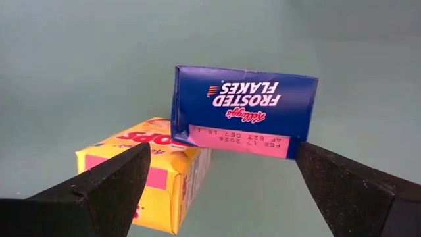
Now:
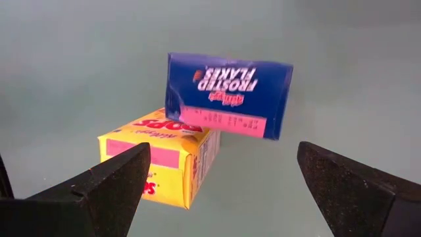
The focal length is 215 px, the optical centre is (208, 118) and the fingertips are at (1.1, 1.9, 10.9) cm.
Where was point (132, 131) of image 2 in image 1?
[115, 145]
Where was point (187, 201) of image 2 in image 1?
[175, 225]
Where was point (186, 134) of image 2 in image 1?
[176, 150]
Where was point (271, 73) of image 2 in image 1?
[295, 86]
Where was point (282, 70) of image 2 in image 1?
[307, 84]
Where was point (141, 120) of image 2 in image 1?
[126, 132]
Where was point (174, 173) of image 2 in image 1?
[161, 194]
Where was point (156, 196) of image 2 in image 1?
[140, 220]
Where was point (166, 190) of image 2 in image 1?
[152, 213]
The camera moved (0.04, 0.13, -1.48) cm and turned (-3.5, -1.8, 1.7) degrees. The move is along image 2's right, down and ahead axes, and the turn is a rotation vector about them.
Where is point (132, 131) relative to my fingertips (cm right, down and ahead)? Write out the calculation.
Match in image 1: (115, 145)
Lens distortion: small
With the camera's turn undone = (115, 145) rotated by (3.5, 1.8, -1.7) degrees = (124, 134)
Disparity in x = 124 - 132 = -8 px, too small to triangulate
Depth: about 17.3 cm
Right of the camera = (x - centre x) * depth / focal length = (132 - 208) * 17.3 / 215 = -6.1 cm
Down from the camera = (y - centre y) * depth / focal length = (131 - 118) * 17.3 / 215 = 1.0 cm
From the fingertips = (right, down, depth) - fingertips = (-6.1, 1.0, 17.3) - (1.1, 1.9, 10.9) = (-7.2, -0.9, 6.4) cm
Between the fingers? no
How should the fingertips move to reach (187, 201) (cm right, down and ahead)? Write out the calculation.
Match in image 1: (175, 225)
Lens distortion: small, but the shift is too small to rely on once the turn is undone
Depth: about 15.2 cm
Right of the camera = (x - centre x) * depth / focal length = (187 - 208) * 15.2 / 215 = -1.5 cm
Down from the camera = (y - centre y) * depth / focal length = (201 - 118) * 15.2 / 215 = 5.9 cm
From the fingertips = (right, down, depth) - fingertips = (-1.5, 5.9, 15.2) - (1.1, 1.9, 10.9) = (-2.6, 4.0, 4.3) cm
Between the fingers? no
